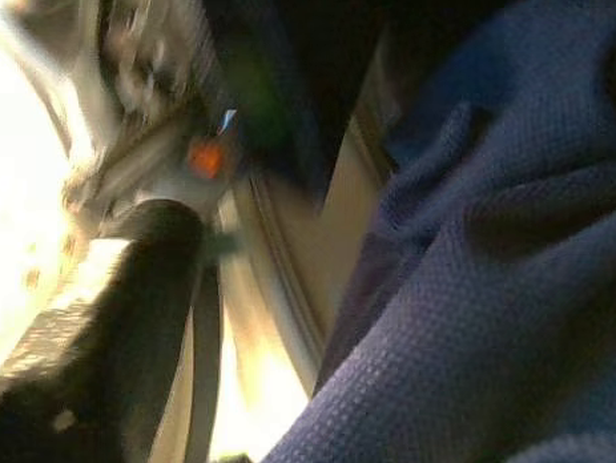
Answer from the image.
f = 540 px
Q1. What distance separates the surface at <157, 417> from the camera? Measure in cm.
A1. 7.3

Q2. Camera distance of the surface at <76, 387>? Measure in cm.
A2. 6.0

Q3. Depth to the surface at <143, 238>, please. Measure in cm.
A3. 8.1

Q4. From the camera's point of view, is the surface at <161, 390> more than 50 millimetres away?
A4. Yes

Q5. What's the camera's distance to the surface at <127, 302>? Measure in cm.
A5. 6.8

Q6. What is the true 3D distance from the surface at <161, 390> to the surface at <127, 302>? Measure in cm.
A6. 1.4

